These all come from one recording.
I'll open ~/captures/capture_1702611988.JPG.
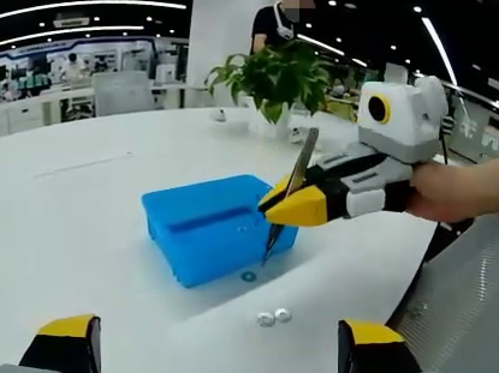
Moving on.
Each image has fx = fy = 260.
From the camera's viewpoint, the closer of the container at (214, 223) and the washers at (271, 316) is the washers.
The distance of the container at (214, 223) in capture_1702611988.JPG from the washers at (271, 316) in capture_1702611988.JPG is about 0.155 meters.
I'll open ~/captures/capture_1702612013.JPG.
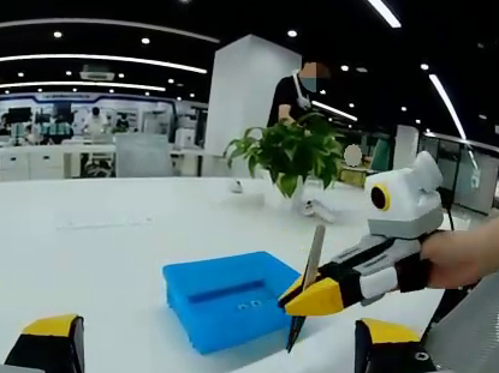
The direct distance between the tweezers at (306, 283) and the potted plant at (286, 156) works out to 0.587 meters.
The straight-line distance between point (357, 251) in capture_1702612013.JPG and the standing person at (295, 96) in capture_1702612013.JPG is 1.477 meters.
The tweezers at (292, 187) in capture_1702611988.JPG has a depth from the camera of 0.201 meters.
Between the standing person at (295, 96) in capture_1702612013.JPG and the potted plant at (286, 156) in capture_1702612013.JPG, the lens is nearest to the potted plant.
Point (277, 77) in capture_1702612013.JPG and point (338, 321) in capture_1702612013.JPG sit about 3.254 meters from each other.
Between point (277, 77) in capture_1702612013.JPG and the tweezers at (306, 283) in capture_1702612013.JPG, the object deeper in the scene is point (277, 77) in capture_1702612013.JPG.
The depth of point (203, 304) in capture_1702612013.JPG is 0.307 meters.
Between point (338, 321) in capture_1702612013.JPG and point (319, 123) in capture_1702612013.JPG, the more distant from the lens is point (319, 123) in capture_1702612013.JPG.
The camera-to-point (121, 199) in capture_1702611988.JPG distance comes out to 0.364 meters.
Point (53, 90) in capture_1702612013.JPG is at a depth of 3.894 meters.
